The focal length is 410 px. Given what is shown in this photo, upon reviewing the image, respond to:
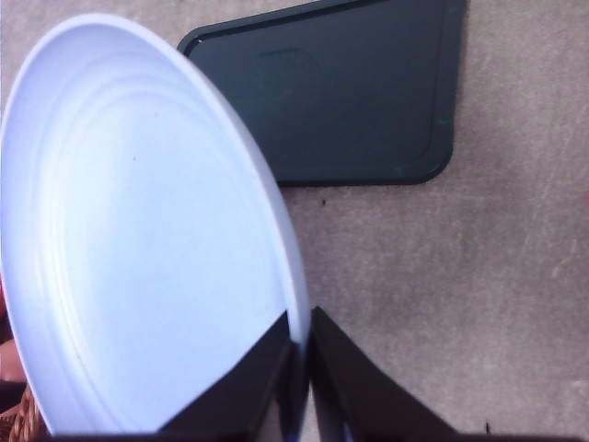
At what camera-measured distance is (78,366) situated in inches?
8.26

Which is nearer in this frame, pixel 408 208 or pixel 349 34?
pixel 408 208

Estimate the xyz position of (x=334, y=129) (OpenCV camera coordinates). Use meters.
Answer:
(0.023, -0.066, 0.302)

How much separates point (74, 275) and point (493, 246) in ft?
0.740

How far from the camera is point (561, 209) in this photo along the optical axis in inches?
8.96

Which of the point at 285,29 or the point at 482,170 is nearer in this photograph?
the point at 482,170

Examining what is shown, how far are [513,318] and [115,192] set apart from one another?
20.8cm

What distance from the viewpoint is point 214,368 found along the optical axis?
0.517ft

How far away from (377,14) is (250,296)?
0.865ft

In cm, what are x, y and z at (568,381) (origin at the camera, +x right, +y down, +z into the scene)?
(12.9, 7.9, 20.3)

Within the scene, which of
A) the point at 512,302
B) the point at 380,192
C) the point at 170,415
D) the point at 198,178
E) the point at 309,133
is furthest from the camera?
the point at 309,133

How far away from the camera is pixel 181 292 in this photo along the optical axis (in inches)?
6.59

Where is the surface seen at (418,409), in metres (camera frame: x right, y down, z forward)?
(0.020, 0.033, 0.072)

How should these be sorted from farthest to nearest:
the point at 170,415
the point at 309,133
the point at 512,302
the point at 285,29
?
the point at 285,29 > the point at 309,133 > the point at 512,302 > the point at 170,415

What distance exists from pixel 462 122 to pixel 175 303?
0.206 m

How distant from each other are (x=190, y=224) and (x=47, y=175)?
0.319 feet

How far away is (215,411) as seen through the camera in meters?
0.071

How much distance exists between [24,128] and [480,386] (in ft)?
0.842

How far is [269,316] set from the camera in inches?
5.25

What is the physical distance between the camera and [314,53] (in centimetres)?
33.1

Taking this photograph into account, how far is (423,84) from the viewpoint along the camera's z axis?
282 mm

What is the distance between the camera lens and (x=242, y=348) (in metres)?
0.145

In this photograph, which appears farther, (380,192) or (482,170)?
(380,192)
